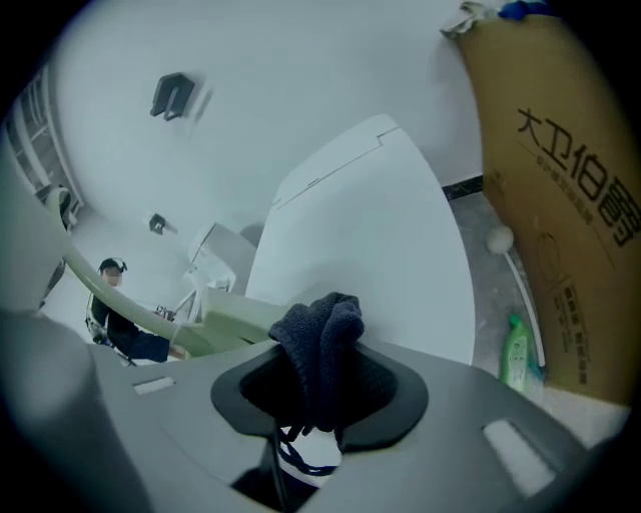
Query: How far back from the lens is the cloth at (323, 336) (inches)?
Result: 3.4 in
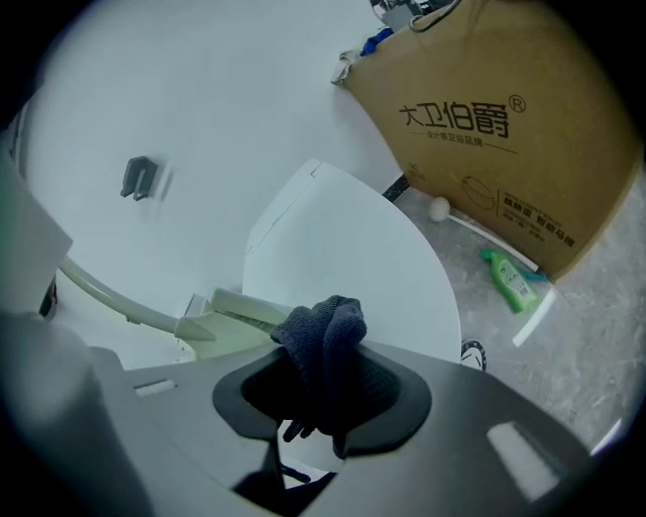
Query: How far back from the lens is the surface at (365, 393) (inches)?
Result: 2.8 in
